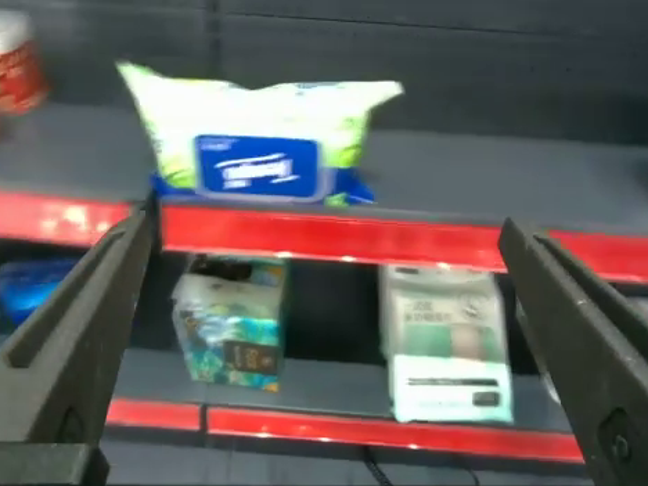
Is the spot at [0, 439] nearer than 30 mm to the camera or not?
No
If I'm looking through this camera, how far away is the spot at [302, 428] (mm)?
671
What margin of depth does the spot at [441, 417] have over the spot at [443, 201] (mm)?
251
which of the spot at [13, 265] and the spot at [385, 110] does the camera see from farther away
spot at [13, 265]
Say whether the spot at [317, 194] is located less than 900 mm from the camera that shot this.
Yes
